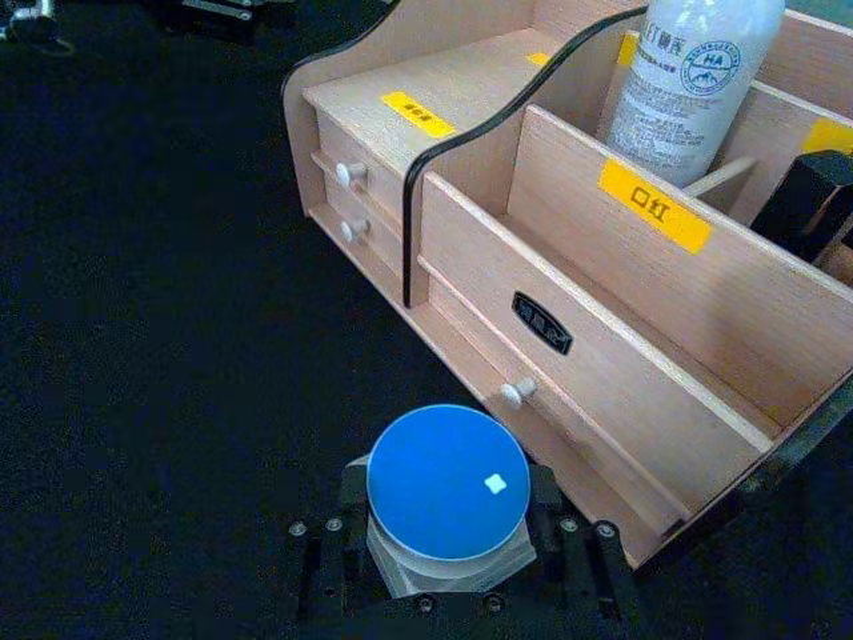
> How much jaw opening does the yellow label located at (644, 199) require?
The span of the yellow label located at (644, 199) from edge to edge is 13 millimetres.
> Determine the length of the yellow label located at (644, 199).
A ruler laid along the yellow label located at (644, 199) would read about 49 millimetres.
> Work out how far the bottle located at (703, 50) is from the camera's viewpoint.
The camera is separated from the bottle located at (703, 50) by 179 millimetres.
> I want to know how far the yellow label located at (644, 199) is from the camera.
The depth of the yellow label located at (644, 199) is 204 millimetres.
